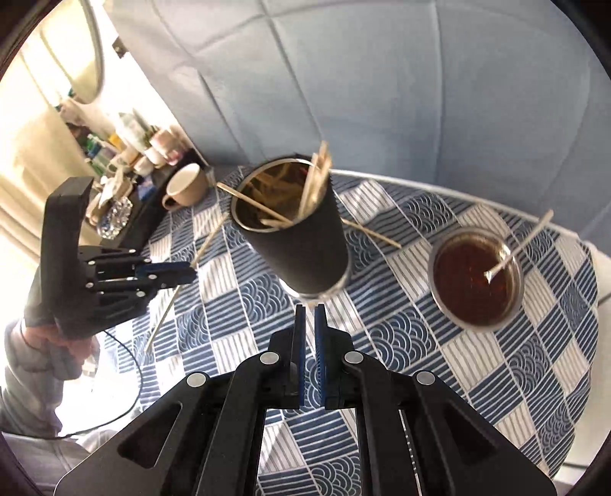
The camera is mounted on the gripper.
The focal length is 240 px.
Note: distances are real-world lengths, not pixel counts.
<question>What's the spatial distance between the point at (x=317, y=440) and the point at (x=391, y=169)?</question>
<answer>42.8 centimetres</answer>
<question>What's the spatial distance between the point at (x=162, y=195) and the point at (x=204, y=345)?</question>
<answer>41.7 centimetres</answer>
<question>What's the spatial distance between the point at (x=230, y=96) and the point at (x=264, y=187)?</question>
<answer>25.5 centimetres</answer>
